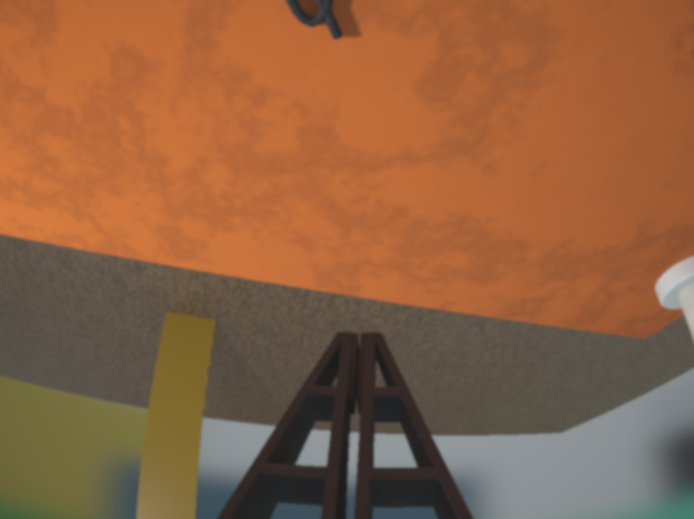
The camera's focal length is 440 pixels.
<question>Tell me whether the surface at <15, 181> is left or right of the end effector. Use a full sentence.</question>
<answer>Compared with the jaws, the surface at <15, 181> is off to the left.</answer>
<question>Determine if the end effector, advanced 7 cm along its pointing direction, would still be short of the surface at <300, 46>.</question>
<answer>Yes</answer>
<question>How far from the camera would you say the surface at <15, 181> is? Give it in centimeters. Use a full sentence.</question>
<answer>The camera sees the surface at <15, 181> at a depth of 25.7 cm.</answer>
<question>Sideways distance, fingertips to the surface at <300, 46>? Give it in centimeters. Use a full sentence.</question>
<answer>Measured left/right from the fingertips, the surface at <300, 46> sits 4.0 cm to the left.</answer>
